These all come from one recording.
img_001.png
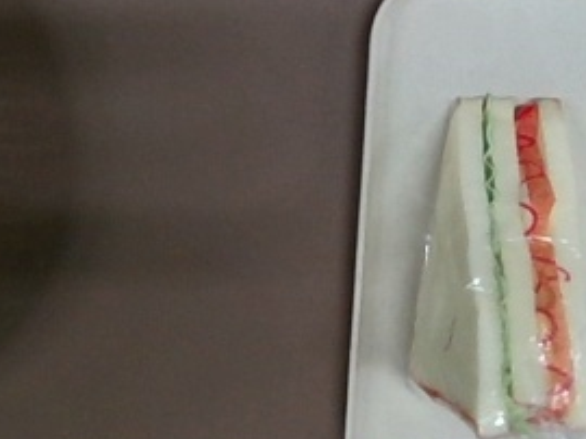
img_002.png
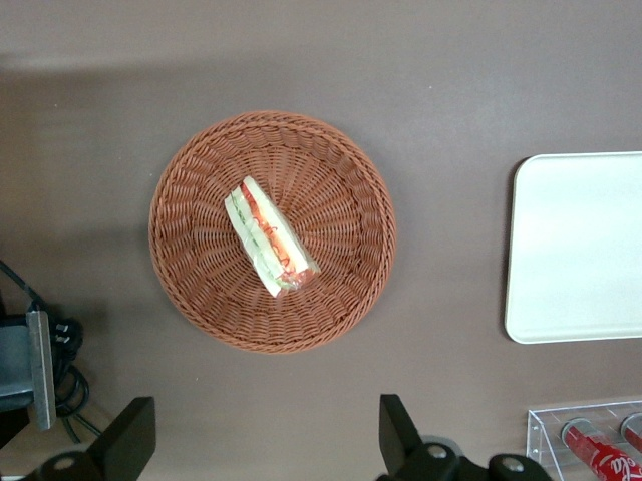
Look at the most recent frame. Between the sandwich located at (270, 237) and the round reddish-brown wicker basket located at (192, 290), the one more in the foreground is the sandwich.
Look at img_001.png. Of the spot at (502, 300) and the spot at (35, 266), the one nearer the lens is the spot at (502, 300).
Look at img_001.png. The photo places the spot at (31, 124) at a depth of 393 mm.
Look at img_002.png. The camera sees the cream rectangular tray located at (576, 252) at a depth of 538 mm.
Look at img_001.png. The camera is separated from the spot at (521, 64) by 377 mm.
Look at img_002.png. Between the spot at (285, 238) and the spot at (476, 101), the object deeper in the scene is the spot at (476, 101).
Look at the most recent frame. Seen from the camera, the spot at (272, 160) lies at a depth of 487 mm.
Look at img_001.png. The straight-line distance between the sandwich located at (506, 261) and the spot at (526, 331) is 30 mm.
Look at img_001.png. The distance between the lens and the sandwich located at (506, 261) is 354 mm.
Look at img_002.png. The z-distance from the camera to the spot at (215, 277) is 514 mm.
